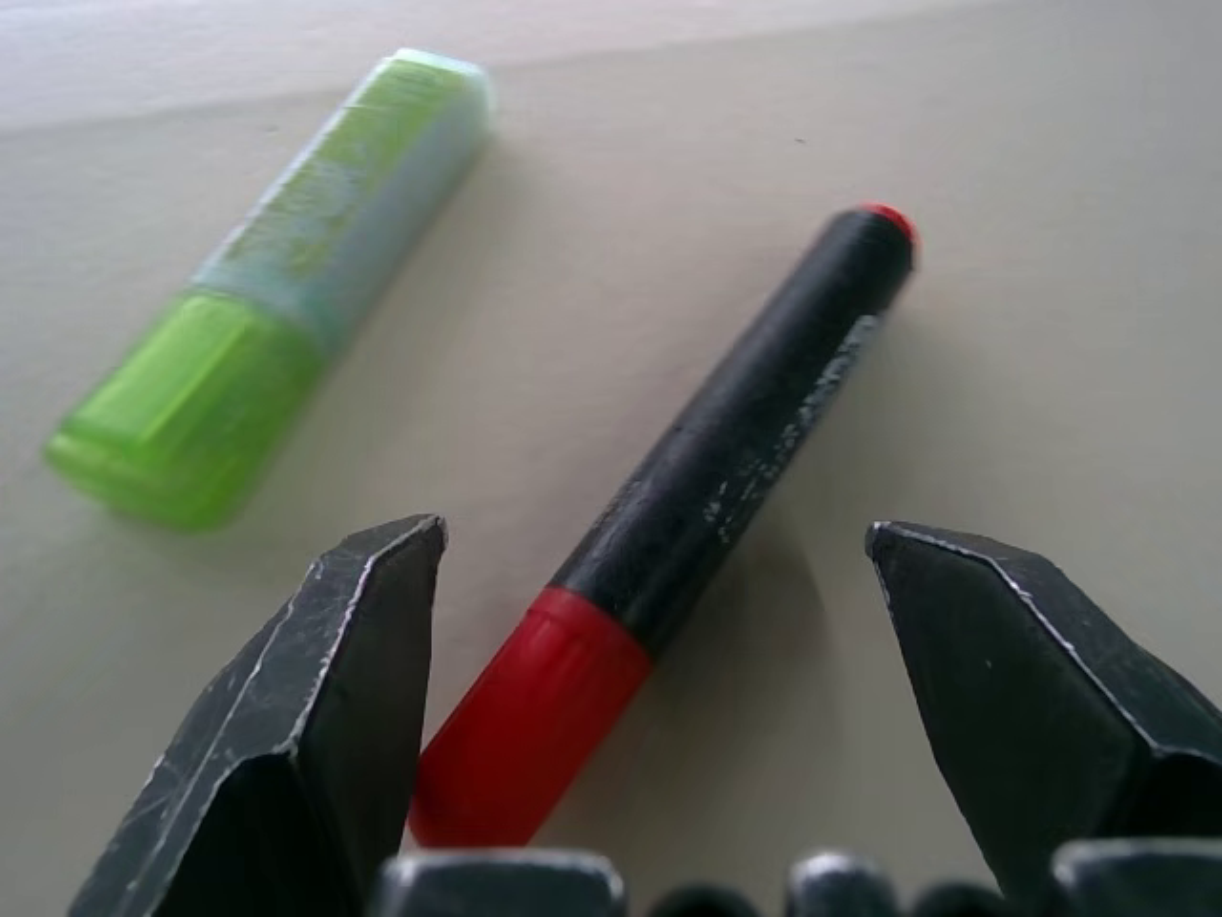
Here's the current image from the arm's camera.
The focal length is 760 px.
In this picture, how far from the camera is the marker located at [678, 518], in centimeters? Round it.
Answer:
approx. 11 cm
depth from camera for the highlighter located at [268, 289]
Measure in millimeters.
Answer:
approx. 121 mm
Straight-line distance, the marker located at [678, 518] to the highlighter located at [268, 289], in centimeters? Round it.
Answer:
approx. 8 cm
